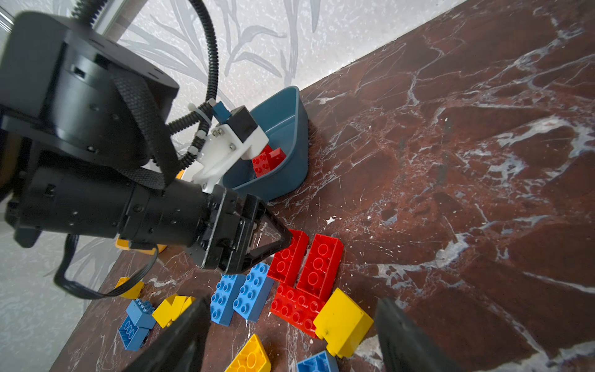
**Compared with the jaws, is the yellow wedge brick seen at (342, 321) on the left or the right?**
Relative to the gripper, the yellow wedge brick seen at (342, 321) is on the right.

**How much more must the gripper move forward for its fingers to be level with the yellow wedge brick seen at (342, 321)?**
Moving straight along its axis, the tool tip reaches the level of the yellow wedge brick seen at (342, 321) after 53 mm.

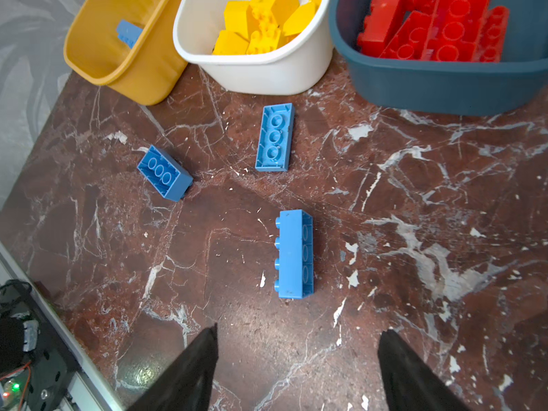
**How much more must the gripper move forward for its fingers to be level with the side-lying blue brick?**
Moving straight along its axis, the tool tip reaches the level of the side-lying blue brick after 84 mm.

